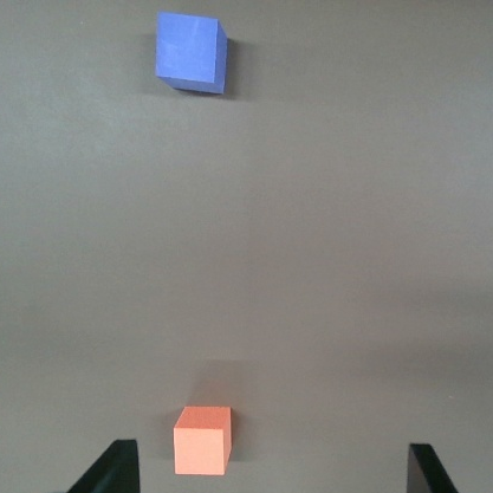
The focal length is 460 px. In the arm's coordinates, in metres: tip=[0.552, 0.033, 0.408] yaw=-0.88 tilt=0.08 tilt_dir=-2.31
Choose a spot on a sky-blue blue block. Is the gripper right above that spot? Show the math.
Sky-blue blue block: pixel (190, 41)
Going straight down, the gripper lands at: (291, 268)
Error right in the image ≈ -0.095 m
Error up in the image ≈ 0.242 m
Image right, in the arm's axes = (cos(yaw), sin(yaw)) = (cos(-0.88), sin(-0.88)) = (0.637, -0.771)
Image up, in the arm's axes = (-sin(yaw), cos(yaw)) = (0.771, 0.637)
Move = error right * image right + error up * image up = -0.095 * (0.637, -0.771) + 0.242 * (0.771, 0.637) = (0.126, 0.227) m
Goal = tip + move = (0.552, 0.033) + (0.126, 0.227) = (0.678, 0.260) m
Distance to move = sqrt(0.126^2 + 0.227^2) = 0.260 m
Lined up (within 0.02 m)? 0.260 >= 0.02, so no
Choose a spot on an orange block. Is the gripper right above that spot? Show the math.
Orange block: pixel (203, 426)
Going straight down, the gripper lands at: (291, 268)
Error right in the image ≈ -0.112 m
Error up in the image ≈ -0.188 m
Image right, in the arm's axes = (cos(yaw), sin(yaw)) = (cos(-0.88), sin(-0.88)) = (0.637, -0.771)
Image up, in the arm's axes = (-sin(yaw), cos(yaw)) = (0.771, 0.637)
Move = error right * image right + error up * image up = -0.112 * (0.637, -0.771) + (-0.188) * (0.771, 0.637) = (-0.216, -0.033) m
Goal = tip + move = (0.552, 0.033) + (-0.216, -0.033) = (0.336, 0.000) m
Distance to move = sqrt((-0.216)^2 + (-0.033)^2) = 0.219 m
Lined up (within 0.02 m)? 0.219 >= 0.02, so no
